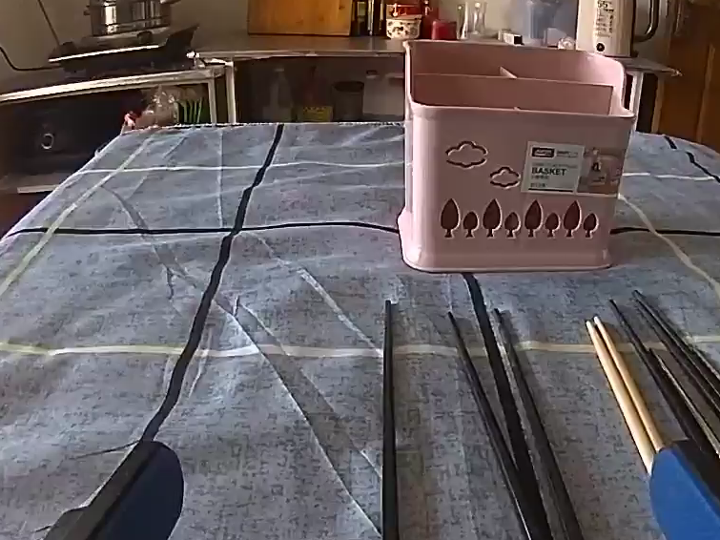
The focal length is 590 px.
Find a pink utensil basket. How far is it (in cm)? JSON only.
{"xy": [518, 137], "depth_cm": 35.5}
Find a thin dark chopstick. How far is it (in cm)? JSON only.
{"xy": [565, 512], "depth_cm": 21.2}
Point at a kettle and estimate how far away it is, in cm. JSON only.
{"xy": [607, 9], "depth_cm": 126.9}
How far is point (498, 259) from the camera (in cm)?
39.4
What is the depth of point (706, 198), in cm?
53.2
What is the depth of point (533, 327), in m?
0.326
